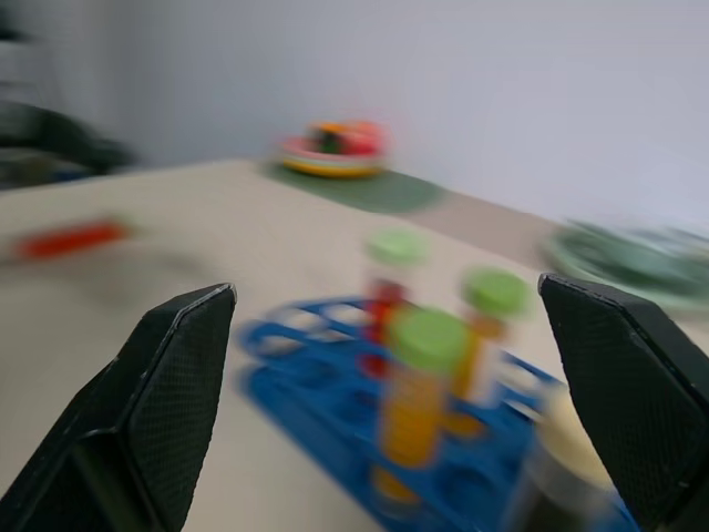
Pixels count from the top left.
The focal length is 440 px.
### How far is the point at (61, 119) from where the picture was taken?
The point at (61, 119) sits about 34.0cm away.

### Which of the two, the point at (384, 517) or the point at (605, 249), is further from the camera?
I'd go with the point at (605, 249).

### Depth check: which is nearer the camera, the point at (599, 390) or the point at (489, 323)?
The point at (599, 390) is in front.

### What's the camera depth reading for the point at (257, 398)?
Roughly 29.9cm.

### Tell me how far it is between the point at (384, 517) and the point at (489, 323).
They're about 11.7cm apart.

